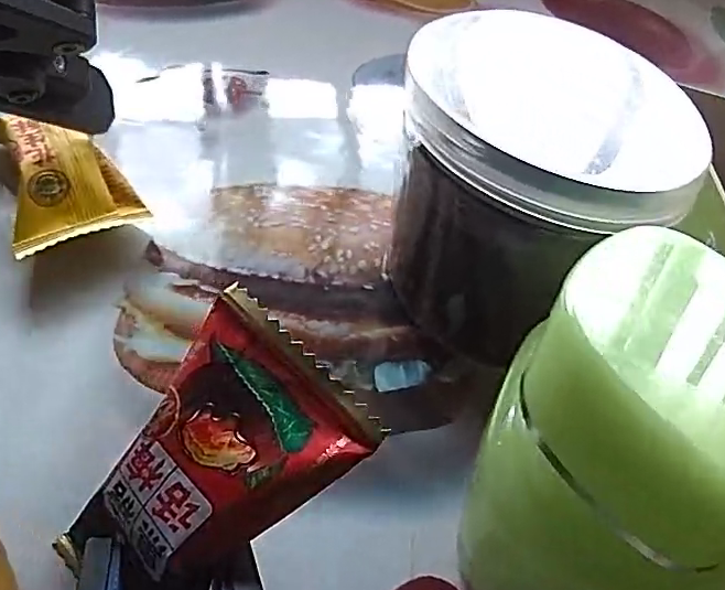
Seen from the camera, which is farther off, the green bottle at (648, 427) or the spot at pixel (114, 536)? Probably the spot at pixel (114, 536).
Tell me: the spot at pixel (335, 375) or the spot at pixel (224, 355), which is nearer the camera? I'd say the spot at pixel (224, 355).
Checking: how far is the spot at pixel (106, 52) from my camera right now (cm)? It's 24.7 cm away.
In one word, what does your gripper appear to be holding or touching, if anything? Packet
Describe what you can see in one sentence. A red snack packet, a yellow packet, a dark jar with a shiny pale lid and a light green container sit on a surface printed with a burger picture, with black gripper parts at the edges.
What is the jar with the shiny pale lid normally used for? Storing things
